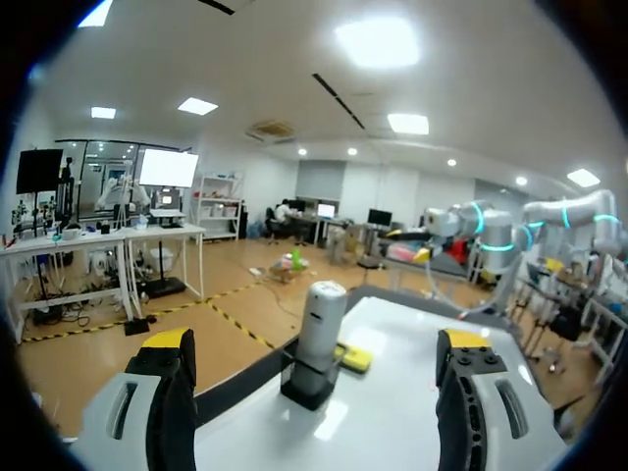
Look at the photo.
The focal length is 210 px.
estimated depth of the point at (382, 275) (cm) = 365
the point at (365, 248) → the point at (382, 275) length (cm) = 130
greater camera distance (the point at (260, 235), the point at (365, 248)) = point at (260, 235)
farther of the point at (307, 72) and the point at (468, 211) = point at (307, 72)
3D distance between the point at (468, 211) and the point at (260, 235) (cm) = 551
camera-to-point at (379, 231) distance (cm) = 473
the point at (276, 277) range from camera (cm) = 292
